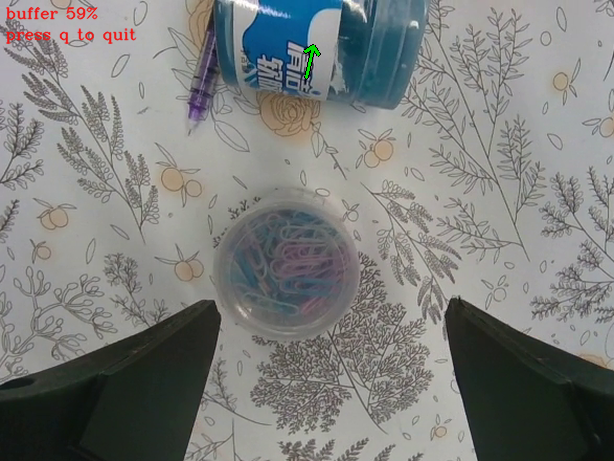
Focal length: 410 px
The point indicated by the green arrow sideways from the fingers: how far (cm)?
Close to 0.6 centimetres to the left.
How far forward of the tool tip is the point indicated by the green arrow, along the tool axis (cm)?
The point indicated by the green arrow is 6.3 centimetres ahead.
